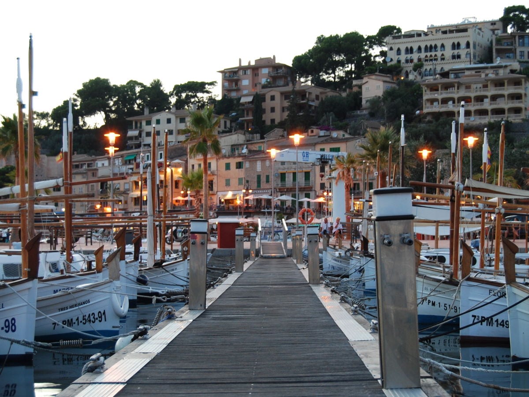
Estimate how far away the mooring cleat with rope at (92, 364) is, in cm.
772.7
